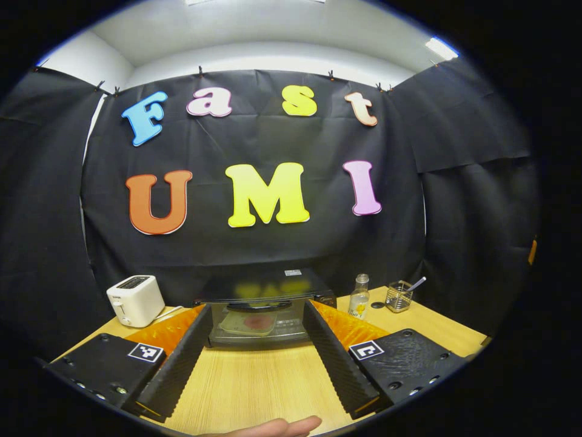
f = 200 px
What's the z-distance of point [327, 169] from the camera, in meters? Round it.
0.80 meters
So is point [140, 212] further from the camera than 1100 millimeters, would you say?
No
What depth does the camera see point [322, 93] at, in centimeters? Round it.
84 centimeters
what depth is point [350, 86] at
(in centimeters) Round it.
88 centimeters
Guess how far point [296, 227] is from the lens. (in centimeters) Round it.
75 centimeters
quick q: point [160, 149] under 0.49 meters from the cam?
No
